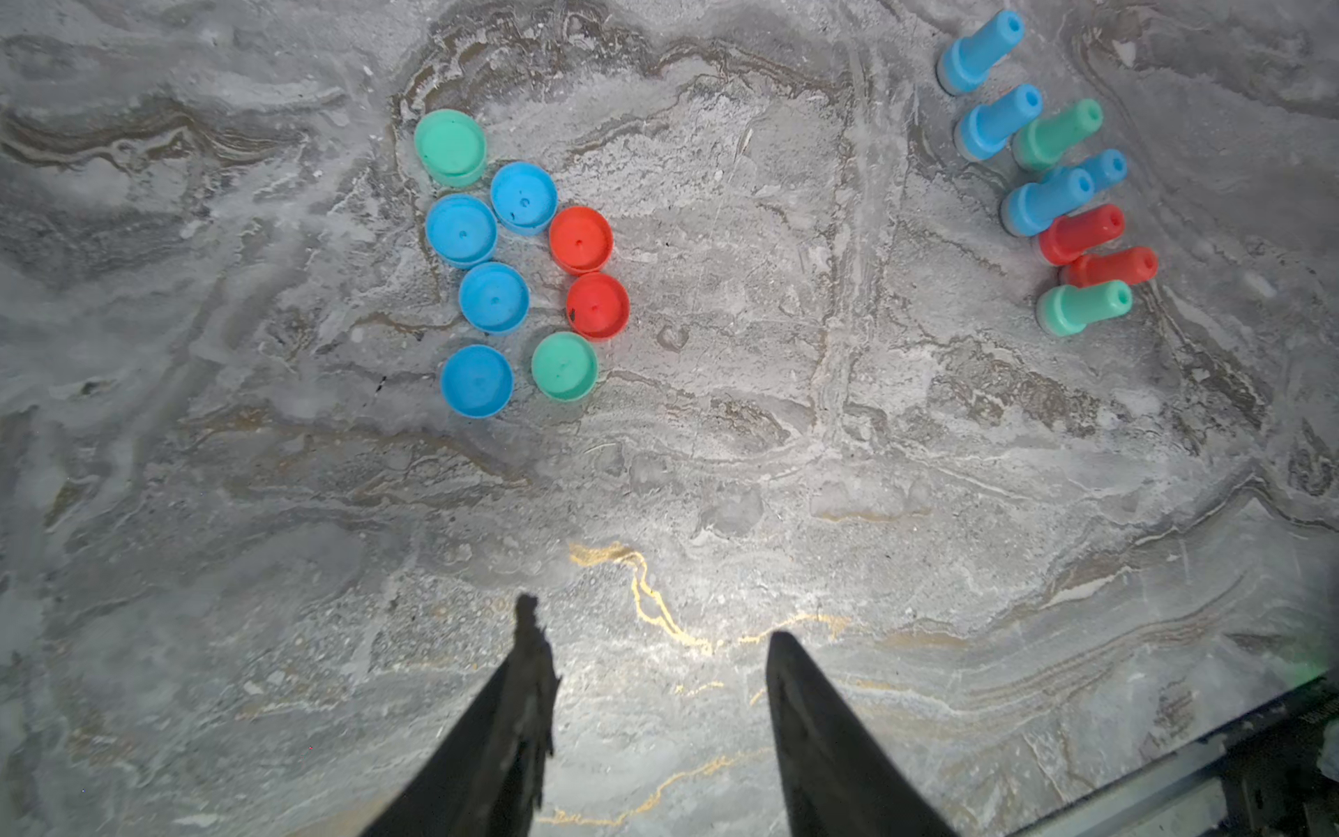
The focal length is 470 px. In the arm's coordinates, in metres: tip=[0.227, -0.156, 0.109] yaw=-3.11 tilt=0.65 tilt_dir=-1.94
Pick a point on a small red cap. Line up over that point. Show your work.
Small red cap: at (597, 298)
Where the gripper would land: (591, 558)
Offset right in the image ~ 0.001 m
Offset up in the image ~ 0.100 m
Image right, in the arm's axes = (cos(yaw), sin(yaw)) = (cos(-3.11), sin(-3.11)) = (-1.000, -0.032)
Image up, in the arm's axes = (-sin(yaw), cos(yaw)) = (0.032, -1.000)
Move = offset right * image right + offset up * image up = 0.001 * (-1.000, -0.032) + 0.100 * (0.032, -1.000) = (0.002, -0.100) m
Target = tip + move = (0.227, -0.156) + (0.002, -0.100) = (0.229, -0.256) m
Length of the move = sqrt(0.002**2 + (-0.100)**2) = 0.100 m
Lined up already (within 0.02 m)? 0.100 >= 0.02, so no
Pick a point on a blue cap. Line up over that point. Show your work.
Blue cap: at (462, 228)
Where the gripper would land: (591, 558)
Offset right in the image ~ -0.052 m
Offset up in the image ~ 0.123 m
Image right, in the arm's axes = (cos(yaw), sin(yaw)) = (cos(-3.11), sin(-3.11)) = (-1.000, -0.032)
Image up, in the arm's axes = (-sin(yaw), cos(yaw)) = (0.032, -1.000)
Move = offset right * image right + offset up * image up = -0.052 * (-1.000, -0.032) + 0.123 * (0.032, -1.000) = (0.056, -0.121) m
Target = tip + move = (0.227, -0.156) + (0.056, -0.121) = (0.283, -0.277) m
Length of the move = sqrt(0.056**2 + (-0.121)**2) = 0.133 m
Lined up already (within 0.02 m)? 0.133 >= 0.02, so no
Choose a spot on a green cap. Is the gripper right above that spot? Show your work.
Green cap: at (448, 134)
Where the gripper would land: (591, 558)
Offset right in the image ~ -0.059 m
Offset up in the image ~ 0.158 m
Image right, in the arm's axes = (cos(yaw), sin(yaw)) = (cos(-3.11), sin(-3.11)) = (-1.000, -0.032)
Image up, in the arm's axes = (-sin(yaw), cos(yaw)) = (0.032, -1.000)
Move = offset right * image right + offset up * image up = -0.059 * (-1.000, -0.032) + 0.158 * (0.032, -1.000) = (0.064, -0.156) m
Target = tip + move = (0.227, -0.156) + (0.064, -0.156) = (0.291, -0.312) m
Length of the move = sqrt(0.064**2 + (-0.156)**2) = 0.169 m
Lined up (within 0.02 m)? 0.169 >= 0.02, so no
